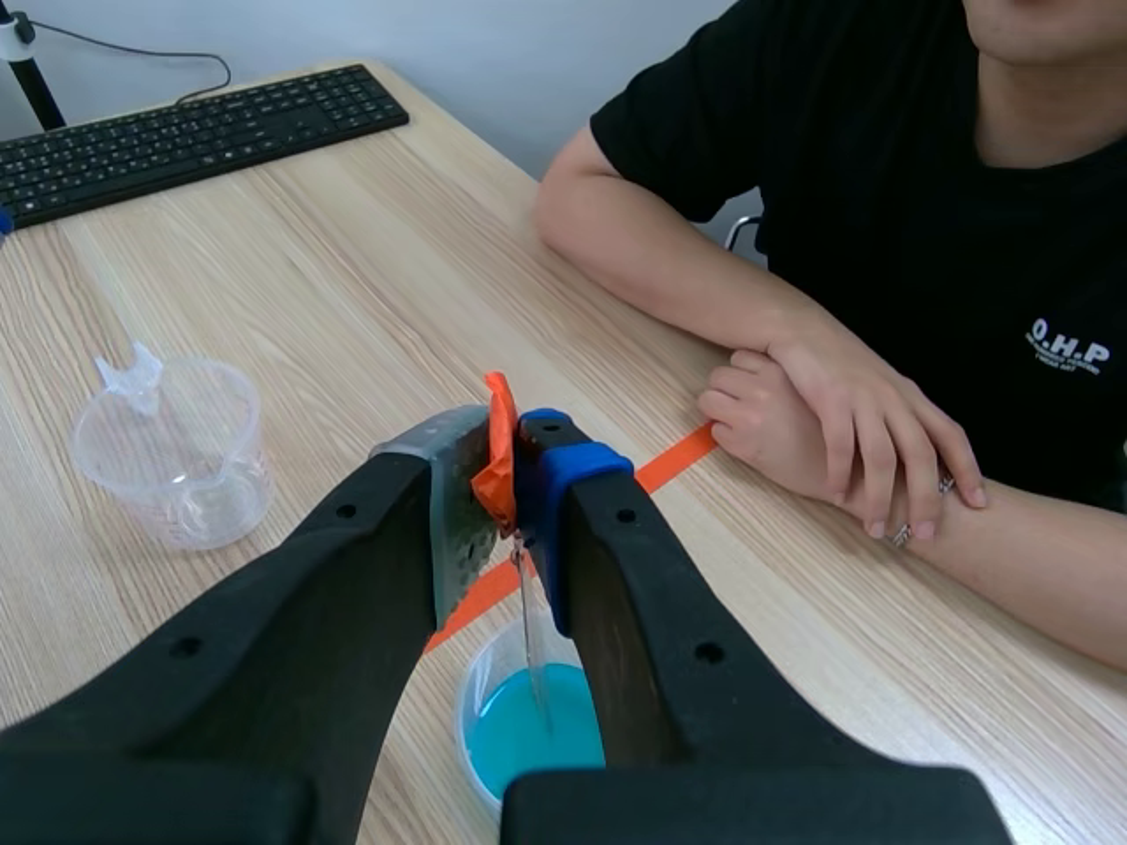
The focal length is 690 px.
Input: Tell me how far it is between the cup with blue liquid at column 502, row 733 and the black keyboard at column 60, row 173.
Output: Approximately 62.8 centimetres.
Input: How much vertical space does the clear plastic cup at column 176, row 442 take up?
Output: It stands 8.7 centimetres high.
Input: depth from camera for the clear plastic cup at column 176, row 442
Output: Roughly 43.2 centimetres.
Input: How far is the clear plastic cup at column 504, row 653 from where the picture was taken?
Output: Approximately 33.7 centimetres.
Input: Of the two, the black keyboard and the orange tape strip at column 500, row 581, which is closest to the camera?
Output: That would be the orange tape strip.
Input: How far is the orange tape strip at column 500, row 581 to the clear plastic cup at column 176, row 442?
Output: 22.3 centimetres
